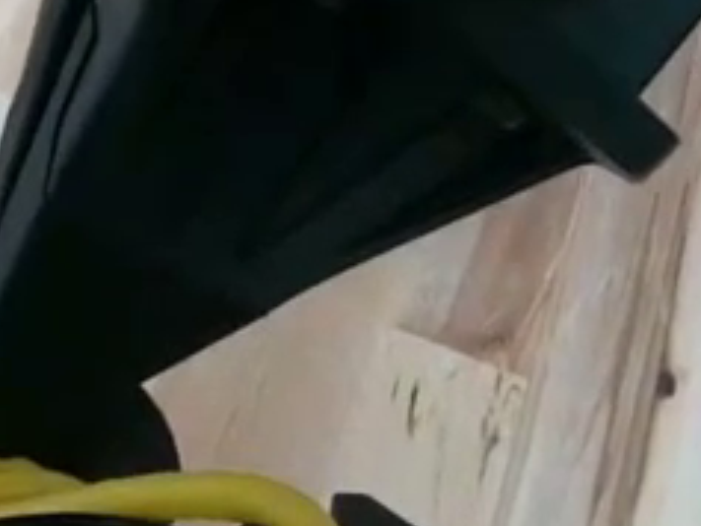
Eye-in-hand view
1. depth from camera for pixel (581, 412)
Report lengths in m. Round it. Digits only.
0.27
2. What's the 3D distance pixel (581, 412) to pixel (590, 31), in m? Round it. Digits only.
0.20
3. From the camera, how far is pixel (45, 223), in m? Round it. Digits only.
0.09
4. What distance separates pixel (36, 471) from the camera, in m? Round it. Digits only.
0.11
